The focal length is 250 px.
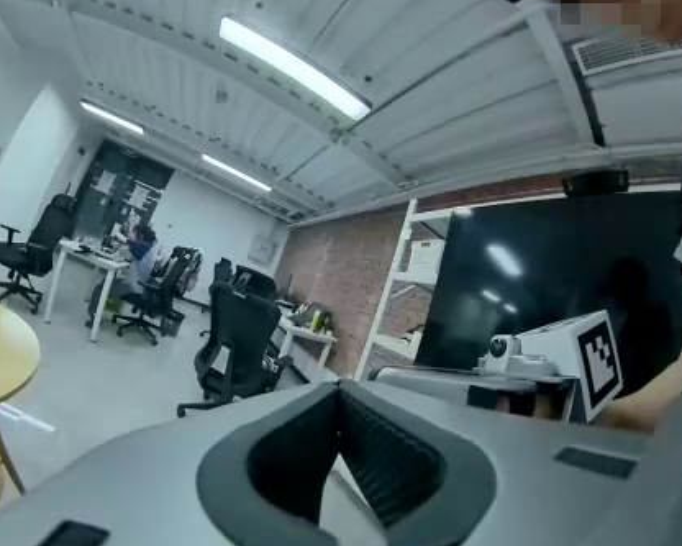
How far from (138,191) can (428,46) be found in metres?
5.55

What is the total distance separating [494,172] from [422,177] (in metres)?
1.13

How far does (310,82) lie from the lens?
4.802 ft

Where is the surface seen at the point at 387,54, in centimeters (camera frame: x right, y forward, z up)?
(35.5, 145.4, 161.2)

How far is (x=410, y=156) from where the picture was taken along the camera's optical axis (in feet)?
8.45

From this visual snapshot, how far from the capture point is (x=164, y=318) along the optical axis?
2.68 meters

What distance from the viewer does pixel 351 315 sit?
2915 millimetres

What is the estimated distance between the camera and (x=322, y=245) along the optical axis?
4.27 meters

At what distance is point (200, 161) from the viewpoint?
3.95m

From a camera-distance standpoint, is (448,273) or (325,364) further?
(325,364)

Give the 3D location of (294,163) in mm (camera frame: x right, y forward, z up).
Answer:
(-733, 3657, 1736)

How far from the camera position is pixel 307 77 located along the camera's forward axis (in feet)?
4.66

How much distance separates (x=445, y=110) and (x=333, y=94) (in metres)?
0.98

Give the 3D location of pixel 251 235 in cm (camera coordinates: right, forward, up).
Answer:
(-191.4, 507.3, 80.9)

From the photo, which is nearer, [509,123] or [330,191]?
[509,123]

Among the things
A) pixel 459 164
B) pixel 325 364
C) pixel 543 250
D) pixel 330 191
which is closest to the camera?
pixel 543 250

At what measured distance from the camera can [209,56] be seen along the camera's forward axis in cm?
162.1

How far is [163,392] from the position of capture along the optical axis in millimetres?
1540

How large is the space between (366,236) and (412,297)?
4.334 feet

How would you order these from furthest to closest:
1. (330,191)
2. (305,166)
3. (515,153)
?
(330,191)
(305,166)
(515,153)

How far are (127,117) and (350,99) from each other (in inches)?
151.04

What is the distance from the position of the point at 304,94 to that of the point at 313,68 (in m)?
0.89
